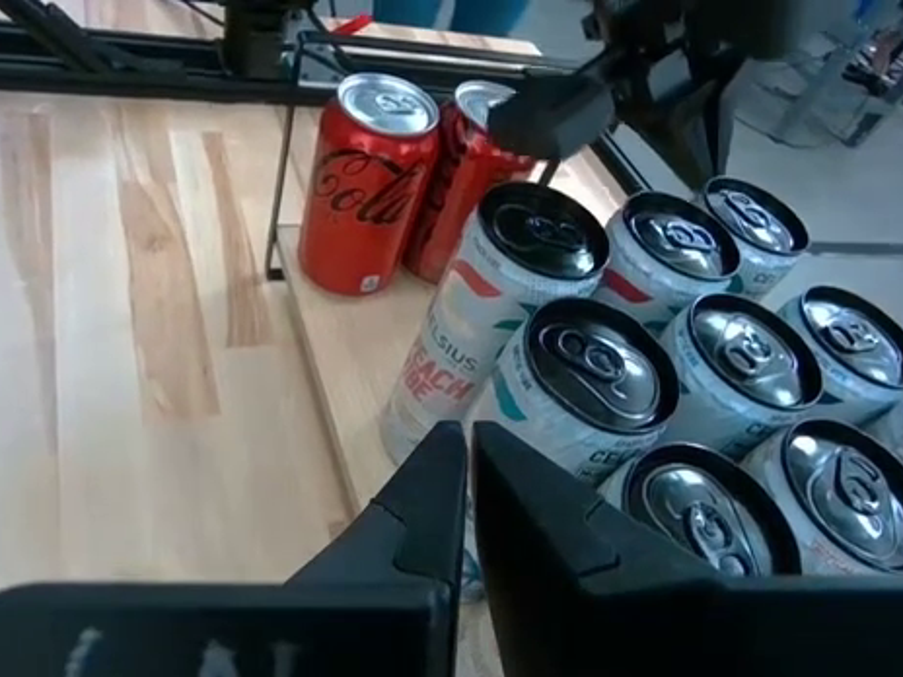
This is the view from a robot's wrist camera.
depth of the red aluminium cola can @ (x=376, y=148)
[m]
Its depth is about 0.314 m.
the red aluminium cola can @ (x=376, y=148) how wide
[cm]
The red aluminium cola can @ (x=376, y=148): about 5.9 cm.
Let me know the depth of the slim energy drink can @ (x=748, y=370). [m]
Estimated at 0.224 m.
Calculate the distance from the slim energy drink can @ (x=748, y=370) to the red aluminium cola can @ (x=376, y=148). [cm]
It comes to 19.6 cm.
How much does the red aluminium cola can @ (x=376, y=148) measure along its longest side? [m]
Probably 0.126 m.
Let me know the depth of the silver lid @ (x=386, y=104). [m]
The depth is 0.325 m.
